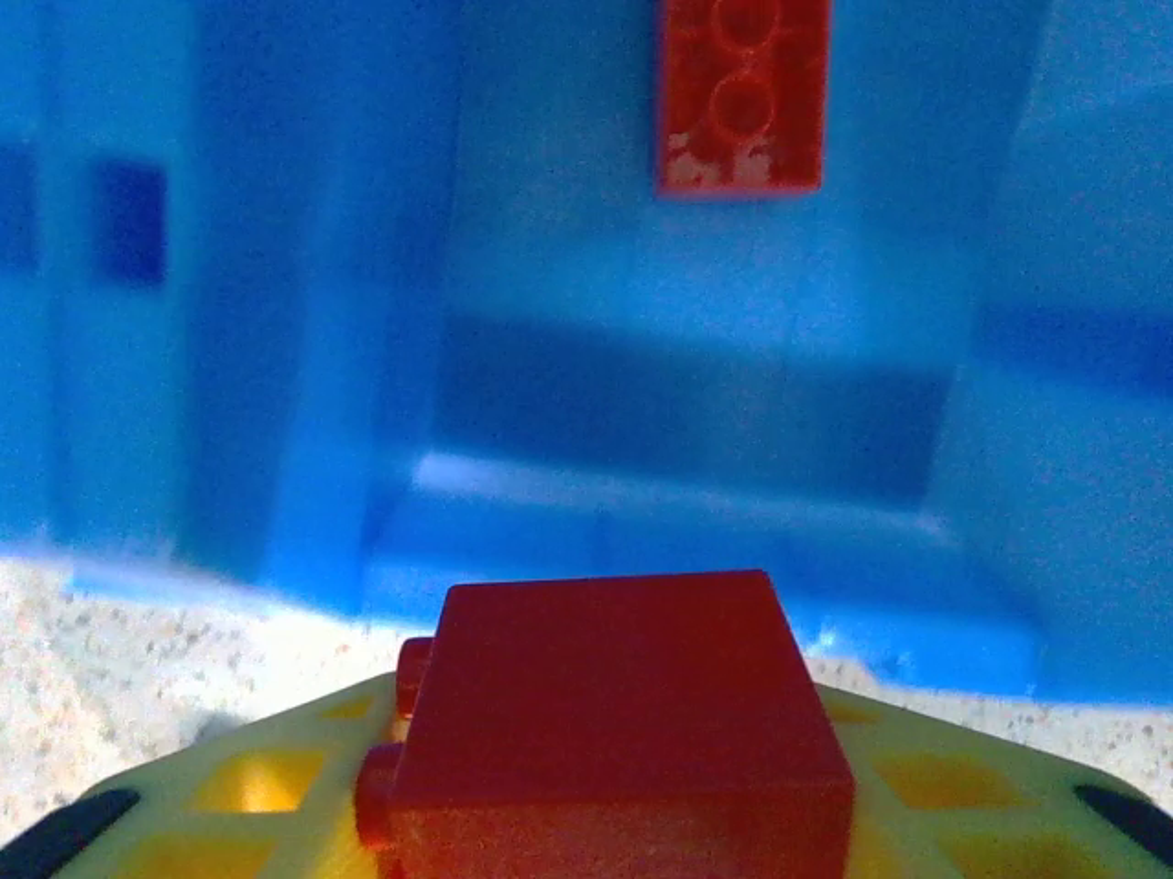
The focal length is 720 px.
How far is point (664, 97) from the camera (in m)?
0.144
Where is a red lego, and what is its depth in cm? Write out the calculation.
Pixel: (743, 63)
Edge pixels: (660, 97), (823, 97)
Span in the image = 823 − 660 = 163 px
Real span ≈ 3.2 cm
Distance = focal length × real span ÷ span in the image = 720 × 3.2 ÷ 163 = 14.1 cm
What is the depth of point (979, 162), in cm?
16.2
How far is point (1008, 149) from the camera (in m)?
0.160
